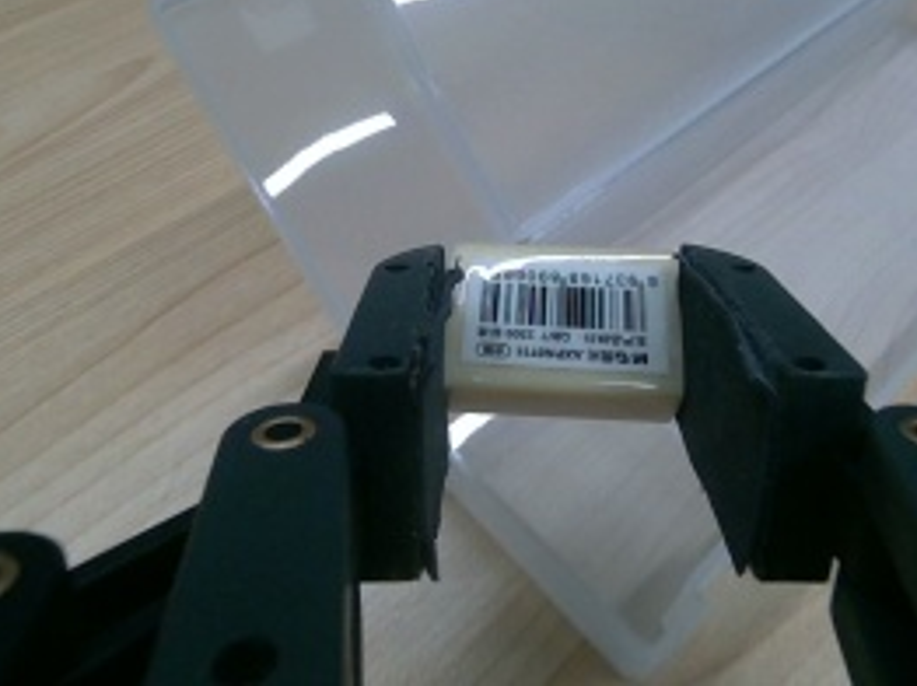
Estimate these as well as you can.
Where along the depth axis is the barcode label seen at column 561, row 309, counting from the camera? 0.10 meters from the camera.
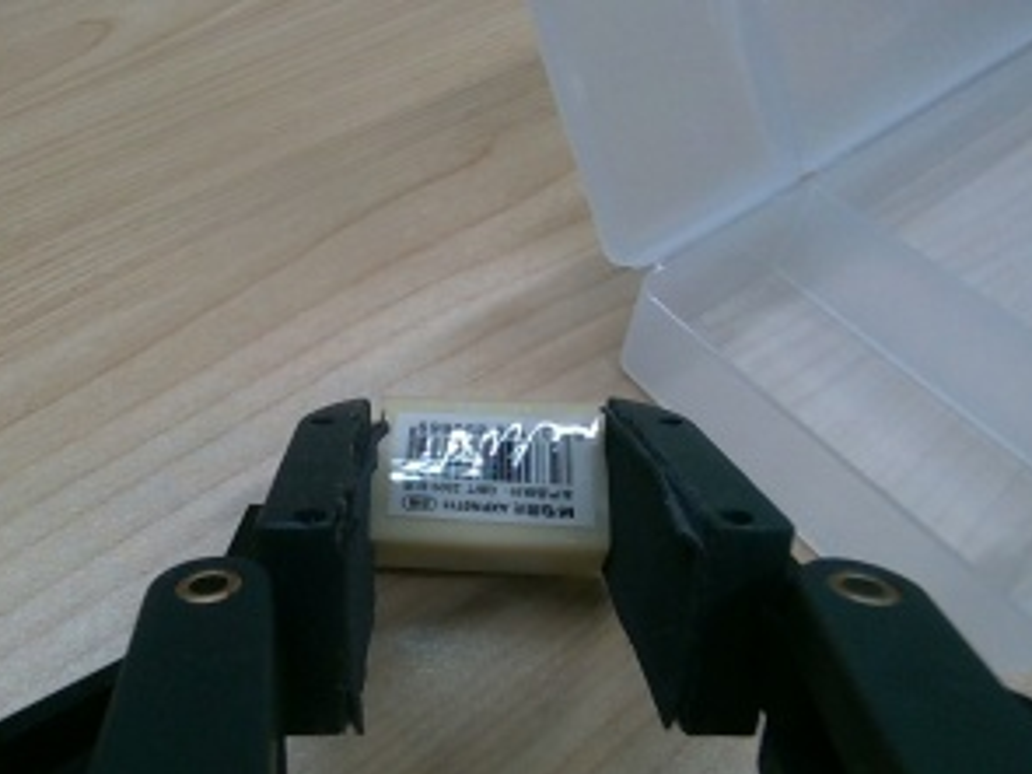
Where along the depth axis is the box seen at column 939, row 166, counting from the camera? 0.16 meters from the camera.
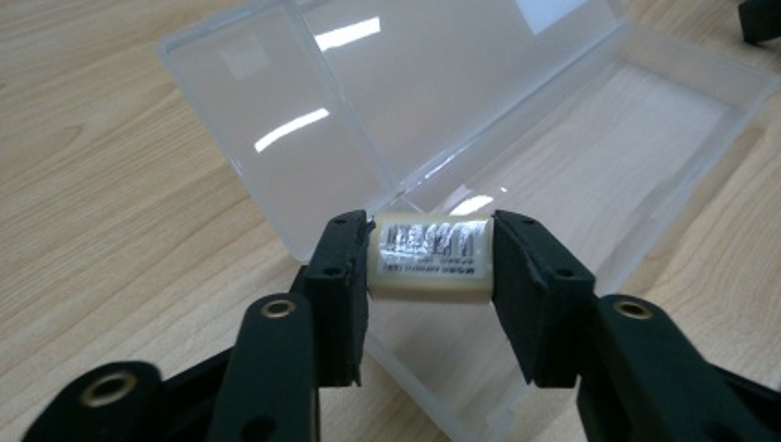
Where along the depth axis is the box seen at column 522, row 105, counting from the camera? 0.18 meters from the camera.
